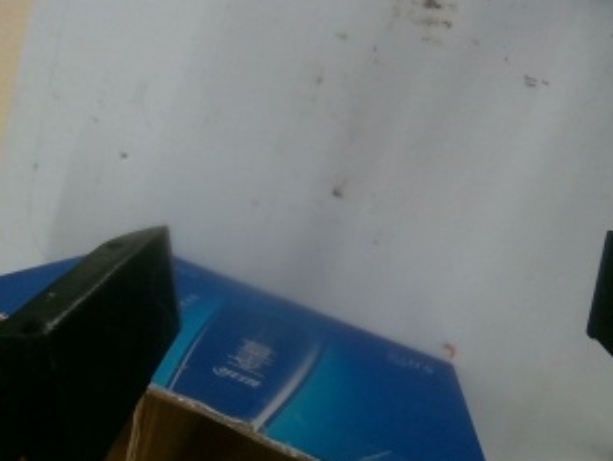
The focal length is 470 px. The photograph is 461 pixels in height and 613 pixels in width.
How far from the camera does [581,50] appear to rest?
0.930ft

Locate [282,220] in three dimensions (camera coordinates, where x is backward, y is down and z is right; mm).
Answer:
(-329, -7, -16)

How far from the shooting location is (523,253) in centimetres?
30.6

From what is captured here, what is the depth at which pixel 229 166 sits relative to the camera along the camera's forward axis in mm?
330

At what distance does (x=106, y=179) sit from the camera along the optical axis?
1.134ft

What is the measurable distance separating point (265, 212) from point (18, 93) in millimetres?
199

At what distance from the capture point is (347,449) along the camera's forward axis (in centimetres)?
18.5

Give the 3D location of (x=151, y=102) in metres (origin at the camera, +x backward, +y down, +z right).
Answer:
(-0.333, -0.089, -0.107)

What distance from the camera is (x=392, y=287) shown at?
323mm

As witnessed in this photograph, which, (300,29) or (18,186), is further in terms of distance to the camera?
(18,186)

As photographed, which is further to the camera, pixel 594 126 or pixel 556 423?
pixel 556 423

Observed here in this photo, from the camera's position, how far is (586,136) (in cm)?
29.0

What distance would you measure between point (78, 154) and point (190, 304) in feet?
0.508

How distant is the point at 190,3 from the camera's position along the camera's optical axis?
0.319 m

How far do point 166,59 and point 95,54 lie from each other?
0.052 metres

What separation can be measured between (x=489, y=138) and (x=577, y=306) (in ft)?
0.424

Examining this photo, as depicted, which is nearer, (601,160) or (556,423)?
(601,160)

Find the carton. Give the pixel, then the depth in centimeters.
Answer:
(332, 386), 23.3 centimeters
